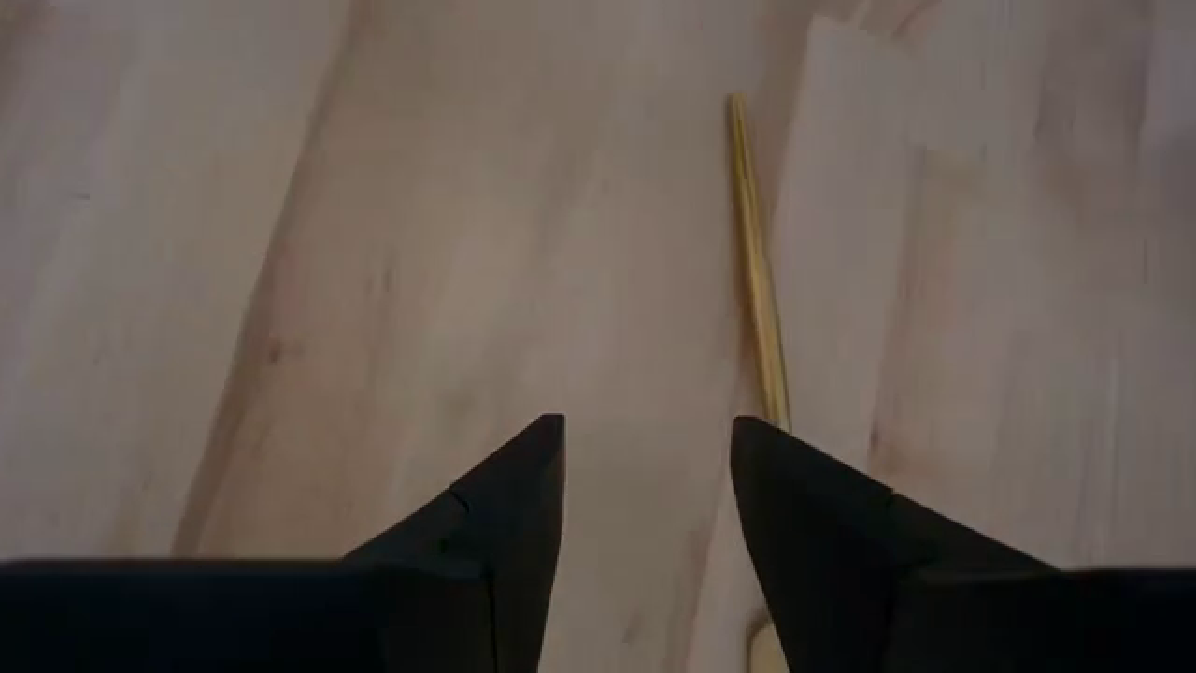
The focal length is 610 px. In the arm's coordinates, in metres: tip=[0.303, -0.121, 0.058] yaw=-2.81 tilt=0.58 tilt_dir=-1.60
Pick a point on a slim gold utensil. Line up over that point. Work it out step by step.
Slim gold utensil: pixel (759, 320)
Spot straight below the gripper: (584, 452)
Gap right in the picture ≈ 0.055 m
Gap up in the picture ≈ 0.040 m
Picture right, in the arm's axes = (cos(yaw), sin(yaw)) = (cos(-2.81), sin(-2.81)) = (-0.946, -0.326)
Picture up, in the arm's axes = (-sin(yaw), cos(yaw)) = (0.326, -0.946)
Move = gap right × picture right + gap up × picture up = 0.055 × (-0.946, -0.326) + 0.040 × (0.326, -0.946) = (-0.039, -0.056) m
New position = tip + move = (0.303, -0.121) + (-0.039, -0.056) = (0.264, -0.177) m
Distance to move = √((-0.039)² + (-0.056)²) = 0.068 m
Lined up before moving (within 0.02 m)? 0.068 ≥ 0.02, so no
